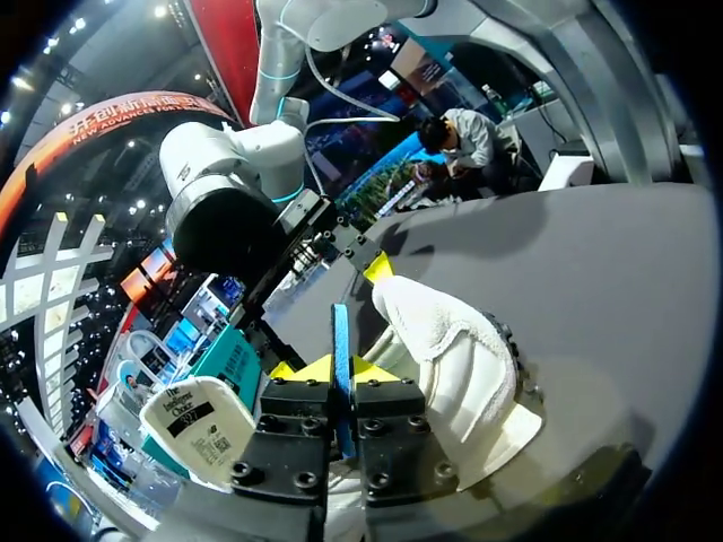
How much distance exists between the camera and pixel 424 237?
0.46m

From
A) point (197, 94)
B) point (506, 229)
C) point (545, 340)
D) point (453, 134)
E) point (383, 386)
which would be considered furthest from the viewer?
point (197, 94)

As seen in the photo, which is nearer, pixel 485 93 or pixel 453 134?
pixel 485 93

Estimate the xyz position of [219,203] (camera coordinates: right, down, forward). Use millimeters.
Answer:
(-83, -42, 129)

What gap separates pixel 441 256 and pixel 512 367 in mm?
275

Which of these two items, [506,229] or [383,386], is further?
[506,229]

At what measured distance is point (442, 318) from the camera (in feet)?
0.30

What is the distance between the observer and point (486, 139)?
1093 millimetres

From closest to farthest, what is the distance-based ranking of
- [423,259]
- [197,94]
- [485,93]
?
[423,259], [485,93], [197,94]

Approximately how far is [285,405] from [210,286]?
6.26 m

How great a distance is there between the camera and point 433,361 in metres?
0.09

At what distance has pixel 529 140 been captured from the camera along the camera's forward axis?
72.7 cm

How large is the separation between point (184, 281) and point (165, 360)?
6.688 ft

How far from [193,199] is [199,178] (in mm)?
22

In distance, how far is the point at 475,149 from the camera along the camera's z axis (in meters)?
1.20

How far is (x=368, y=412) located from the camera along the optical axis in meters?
0.07

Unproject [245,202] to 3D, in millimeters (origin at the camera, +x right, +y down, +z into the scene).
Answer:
(-72, -45, 144)

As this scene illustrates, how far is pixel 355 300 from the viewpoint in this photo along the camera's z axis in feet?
1.56

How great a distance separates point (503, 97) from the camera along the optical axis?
71.1 centimetres

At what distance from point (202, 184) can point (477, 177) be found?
5.274 ft

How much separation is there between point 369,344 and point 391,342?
0.624ft

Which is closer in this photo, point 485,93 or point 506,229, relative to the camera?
point 506,229

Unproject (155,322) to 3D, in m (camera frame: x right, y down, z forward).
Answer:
(-4.839, 1.273, 4.249)
